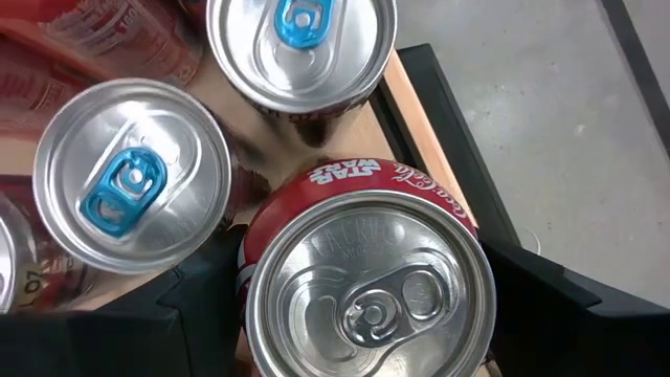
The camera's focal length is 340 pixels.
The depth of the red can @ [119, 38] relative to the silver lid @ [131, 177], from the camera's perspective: farther.
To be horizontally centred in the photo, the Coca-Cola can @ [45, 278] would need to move right.
